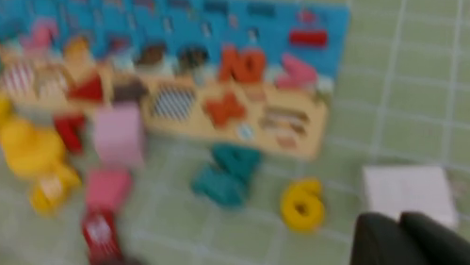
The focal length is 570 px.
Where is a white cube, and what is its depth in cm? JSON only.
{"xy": [409, 190], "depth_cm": 38.8}
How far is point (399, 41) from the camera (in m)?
0.516
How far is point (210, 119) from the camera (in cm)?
47.2
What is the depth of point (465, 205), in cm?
40.8
